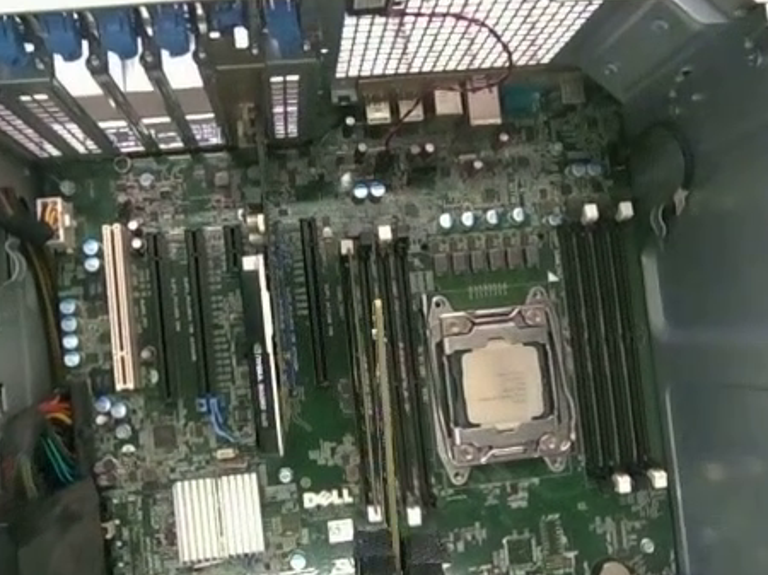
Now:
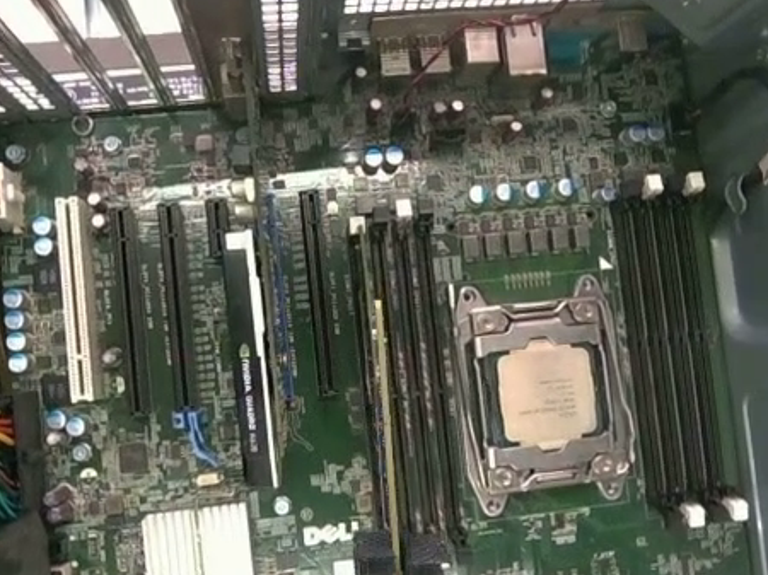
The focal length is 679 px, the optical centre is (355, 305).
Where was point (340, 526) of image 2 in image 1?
[333, 492]
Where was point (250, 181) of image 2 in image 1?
[261, 216]
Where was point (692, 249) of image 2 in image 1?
[624, 265]
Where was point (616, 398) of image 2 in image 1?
[561, 388]
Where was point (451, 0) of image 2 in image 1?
[422, 67]
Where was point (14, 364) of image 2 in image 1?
[69, 359]
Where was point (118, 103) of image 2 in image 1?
[151, 146]
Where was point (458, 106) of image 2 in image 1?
[430, 148]
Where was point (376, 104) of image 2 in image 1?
[362, 148]
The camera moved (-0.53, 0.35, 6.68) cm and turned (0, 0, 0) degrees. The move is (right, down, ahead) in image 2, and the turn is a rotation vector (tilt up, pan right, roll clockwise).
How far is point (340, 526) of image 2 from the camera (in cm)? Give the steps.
Match in image 1: (333, 492)
Lens distortion: small
Corrected for the turn = (333, 492) rotated by (0, 0, 0) degrees = (333, 492)
Disparity in y = 492 - 526 = -34 px
Pixels from centre = 492 - 305 = 187 px
Depth = (focal length × move down - pixels from centre × move ahead) / disparity = (679 × 0.35 - 187 × 6.68) / (-34) = (237.65 - 1249.16) / (-34) = -1011.51 / (-34) = 29.8 cm
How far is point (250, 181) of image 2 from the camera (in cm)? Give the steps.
Match in image 1: (261, 216)
Lens distortion: small
Corrected for the turn = (261, 216) rotated by (0, 0, 0) degrees = (261, 216)
Disparity in y = 216 - 181 = 35 px
Pixels from centre = 216 - 305 = -89 px
Depth = (focal length × move down - pixels from centre × move ahead) / disparity = (679 × 0.35 - (-89) × 6.68) / 35 = (237.65 - (-594.52)) / 35 = 832.17 / 35 = 23.8 cm
